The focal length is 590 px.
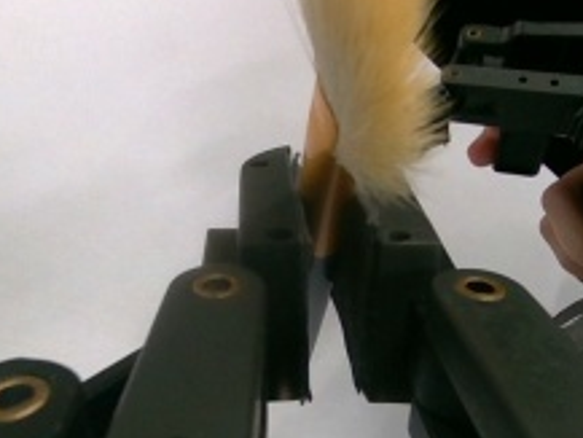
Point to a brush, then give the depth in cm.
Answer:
(372, 60), 8.7 cm

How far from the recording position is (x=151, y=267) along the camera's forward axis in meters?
0.256

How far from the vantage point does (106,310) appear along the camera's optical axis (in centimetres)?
23.2

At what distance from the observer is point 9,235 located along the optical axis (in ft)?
0.761

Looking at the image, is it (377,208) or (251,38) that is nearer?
(377,208)

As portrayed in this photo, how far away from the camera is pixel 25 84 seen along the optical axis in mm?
287

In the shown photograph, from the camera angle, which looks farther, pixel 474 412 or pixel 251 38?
pixel 251 38

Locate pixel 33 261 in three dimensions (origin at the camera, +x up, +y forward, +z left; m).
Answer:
(-0.017, 0.229, 0.102)

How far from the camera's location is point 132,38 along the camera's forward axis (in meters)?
0.352

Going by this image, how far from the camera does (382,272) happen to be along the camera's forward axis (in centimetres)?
8.7

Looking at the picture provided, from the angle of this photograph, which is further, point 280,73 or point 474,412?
point 280,73

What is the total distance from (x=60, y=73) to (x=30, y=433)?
282 mm

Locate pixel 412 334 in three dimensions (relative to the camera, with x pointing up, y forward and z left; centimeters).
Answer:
(-1.8, 8.9, -1.9)

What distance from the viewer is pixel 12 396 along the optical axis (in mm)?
63

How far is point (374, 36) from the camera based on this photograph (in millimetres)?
86

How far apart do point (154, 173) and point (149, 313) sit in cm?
8.1

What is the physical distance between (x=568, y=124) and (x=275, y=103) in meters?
0.210

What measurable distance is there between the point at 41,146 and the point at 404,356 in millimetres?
227
